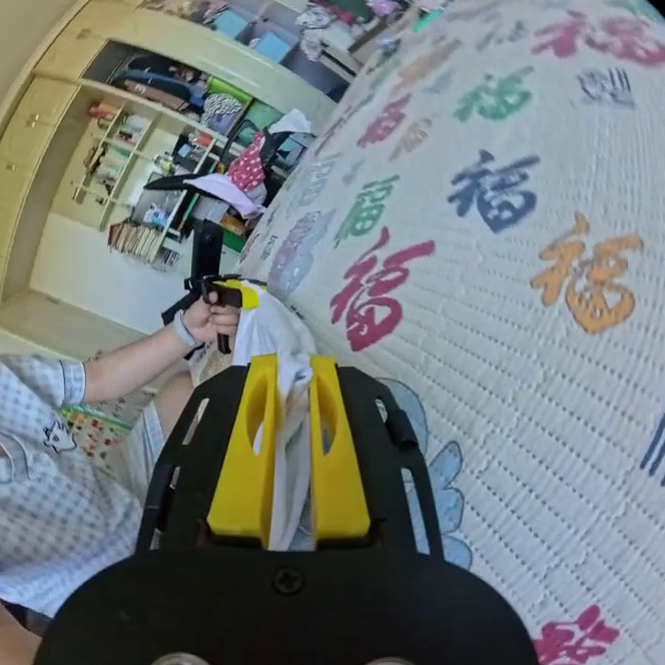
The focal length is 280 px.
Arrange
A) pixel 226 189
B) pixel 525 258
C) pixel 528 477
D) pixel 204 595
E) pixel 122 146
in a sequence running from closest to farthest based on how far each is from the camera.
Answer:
pixel 204 595 → pixel 528 477 → pixel 525 258 → pixel 226 189 → pixel 122 146

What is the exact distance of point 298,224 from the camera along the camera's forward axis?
533 millimetres

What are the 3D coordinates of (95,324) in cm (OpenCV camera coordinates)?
(-243.5, -14.5, 228.1)

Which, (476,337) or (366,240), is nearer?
(476,337)

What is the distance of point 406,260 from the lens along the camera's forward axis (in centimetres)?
24.2

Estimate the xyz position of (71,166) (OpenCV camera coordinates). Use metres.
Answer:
(-2.465, -1.758, 1.761)

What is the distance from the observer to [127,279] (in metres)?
2.417

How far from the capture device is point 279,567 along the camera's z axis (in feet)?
0.135

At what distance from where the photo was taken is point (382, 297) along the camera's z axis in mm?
248

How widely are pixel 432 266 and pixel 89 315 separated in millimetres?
3415

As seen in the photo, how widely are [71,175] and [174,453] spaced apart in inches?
135.04

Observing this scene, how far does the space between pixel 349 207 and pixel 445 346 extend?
27.8 cm

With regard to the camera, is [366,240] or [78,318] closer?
[366,240]

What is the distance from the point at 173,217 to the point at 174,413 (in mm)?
2045

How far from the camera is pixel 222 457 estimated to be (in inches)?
2.68

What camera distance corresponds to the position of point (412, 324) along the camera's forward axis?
21.0 centimetres

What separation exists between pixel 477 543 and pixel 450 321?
136 mm

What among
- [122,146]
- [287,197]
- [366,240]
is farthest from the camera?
[122,146]

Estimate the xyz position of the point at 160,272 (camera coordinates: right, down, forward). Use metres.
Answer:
(-1.731, -0.653, 2.529)

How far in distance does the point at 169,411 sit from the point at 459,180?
759 millimetres

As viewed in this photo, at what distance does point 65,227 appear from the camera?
1938 millimetres

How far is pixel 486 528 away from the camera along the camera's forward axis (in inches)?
4.44
